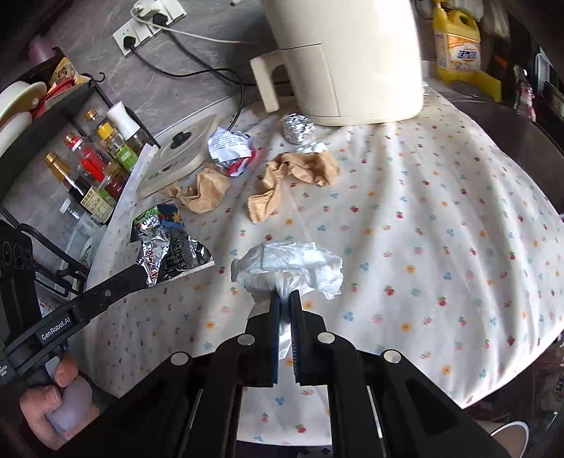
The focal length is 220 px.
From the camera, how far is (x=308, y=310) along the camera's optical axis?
16.4cm

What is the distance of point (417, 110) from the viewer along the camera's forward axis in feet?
0.765

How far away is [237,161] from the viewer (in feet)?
0.894

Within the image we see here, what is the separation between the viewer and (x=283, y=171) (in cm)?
23.5

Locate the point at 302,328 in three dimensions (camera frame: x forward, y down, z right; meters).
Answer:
(0.086, 0.037, 0.009)

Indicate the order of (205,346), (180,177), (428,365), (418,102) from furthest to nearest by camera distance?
(180,177) → (418,102) → (205,346) → (428,365)

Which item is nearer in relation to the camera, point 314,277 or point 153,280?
point 314,277

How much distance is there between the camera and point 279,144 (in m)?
0.291

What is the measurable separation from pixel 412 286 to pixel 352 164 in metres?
0.155

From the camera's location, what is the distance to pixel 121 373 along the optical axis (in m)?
0.179

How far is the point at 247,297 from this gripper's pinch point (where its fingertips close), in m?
0.070

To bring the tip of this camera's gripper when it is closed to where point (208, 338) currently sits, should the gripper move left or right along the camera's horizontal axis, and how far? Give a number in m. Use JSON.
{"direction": "left", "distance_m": 0.066}

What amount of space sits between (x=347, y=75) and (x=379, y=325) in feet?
0.896

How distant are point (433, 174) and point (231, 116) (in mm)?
417

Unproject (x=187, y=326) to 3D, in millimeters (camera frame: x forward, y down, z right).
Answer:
(189, 84, -94)

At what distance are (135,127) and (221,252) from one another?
1.492 feet

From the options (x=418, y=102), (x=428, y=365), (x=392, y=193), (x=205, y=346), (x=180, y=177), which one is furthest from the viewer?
(x=180, y=177)

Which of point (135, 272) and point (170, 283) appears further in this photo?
point (170, 283)

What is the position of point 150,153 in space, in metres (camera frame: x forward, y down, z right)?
(0.442, -0.224, -0.332)

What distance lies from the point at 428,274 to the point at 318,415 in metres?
0.136

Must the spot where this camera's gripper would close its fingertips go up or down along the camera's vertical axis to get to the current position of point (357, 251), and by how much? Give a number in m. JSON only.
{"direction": "up", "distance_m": 0.029}

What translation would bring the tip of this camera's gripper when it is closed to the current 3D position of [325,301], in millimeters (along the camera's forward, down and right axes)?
(34, 10, 33)

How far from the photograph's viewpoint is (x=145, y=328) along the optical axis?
20.6 centimetres

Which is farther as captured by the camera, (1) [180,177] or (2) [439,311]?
(1) [180,177]

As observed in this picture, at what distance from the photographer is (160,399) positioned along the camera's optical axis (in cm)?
4.5

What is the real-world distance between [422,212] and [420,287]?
7.3cm

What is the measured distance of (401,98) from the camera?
0.214m
